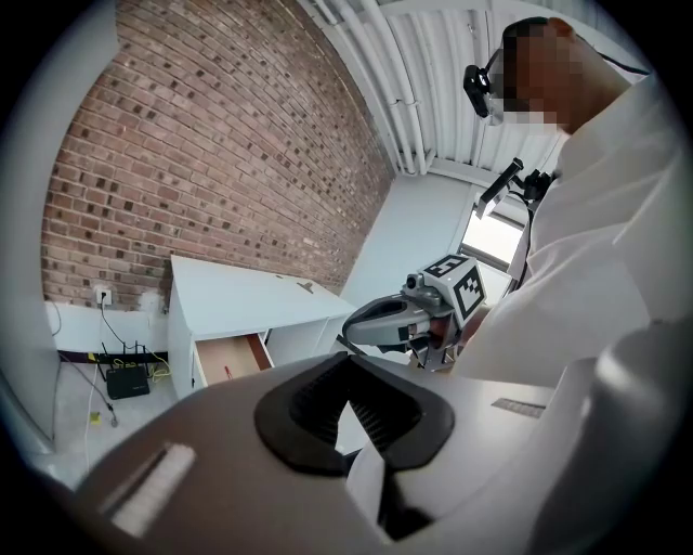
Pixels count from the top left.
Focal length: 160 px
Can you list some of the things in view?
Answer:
Brick wall, white furniture, open drawer, router, grippers, person
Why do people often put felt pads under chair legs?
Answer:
Felt pads help keep the chair from scratching the floor and make it quieter to move.
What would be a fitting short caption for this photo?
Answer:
Gripper's view beside a brick wall
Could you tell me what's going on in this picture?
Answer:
A person in a white top with head-mounted gear is in a room with a brick wall, near white furniture with an open drawer, and another handheld gripper is in view.
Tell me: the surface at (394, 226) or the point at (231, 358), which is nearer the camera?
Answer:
The point at (231, 358)
